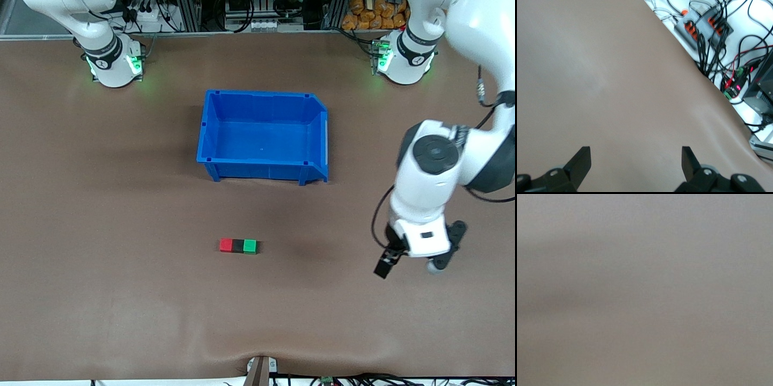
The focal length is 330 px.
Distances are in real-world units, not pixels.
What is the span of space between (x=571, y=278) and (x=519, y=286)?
108mm

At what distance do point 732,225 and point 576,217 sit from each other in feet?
0.955

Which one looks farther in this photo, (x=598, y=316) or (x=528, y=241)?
(x=598, y=316)

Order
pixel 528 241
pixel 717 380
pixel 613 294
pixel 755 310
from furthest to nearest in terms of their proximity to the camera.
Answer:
pixel 717 380
pixel 755 310
pixel 613 294
pixel 528 241

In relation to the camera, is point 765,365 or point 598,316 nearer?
point 598,316

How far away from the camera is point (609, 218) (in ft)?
2.030

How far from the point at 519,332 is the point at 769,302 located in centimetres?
51.3

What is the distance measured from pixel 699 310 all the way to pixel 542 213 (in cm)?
36.4

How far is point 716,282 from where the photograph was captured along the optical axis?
0.684m

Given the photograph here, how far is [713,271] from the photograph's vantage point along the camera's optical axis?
675 millimetres

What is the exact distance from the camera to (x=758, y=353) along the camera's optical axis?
0.746m

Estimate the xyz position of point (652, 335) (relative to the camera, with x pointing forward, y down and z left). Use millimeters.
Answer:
(706, 95, -14)

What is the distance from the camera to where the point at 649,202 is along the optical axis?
24.32 inches

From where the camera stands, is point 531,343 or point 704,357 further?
point 704,357

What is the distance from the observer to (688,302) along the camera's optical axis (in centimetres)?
69.0

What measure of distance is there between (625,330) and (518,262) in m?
0.259

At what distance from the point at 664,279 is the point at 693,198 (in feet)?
0.528

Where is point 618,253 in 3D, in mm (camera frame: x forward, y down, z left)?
(642, -71, 52)

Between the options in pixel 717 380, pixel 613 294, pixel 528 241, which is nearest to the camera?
pixel 528 241

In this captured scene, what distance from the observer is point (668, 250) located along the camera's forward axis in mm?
651

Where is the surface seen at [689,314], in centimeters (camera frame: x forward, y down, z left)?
(69.9, 4.9, -8.8)

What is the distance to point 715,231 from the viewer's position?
650 millimetres

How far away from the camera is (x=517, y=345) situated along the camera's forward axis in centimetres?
68.2
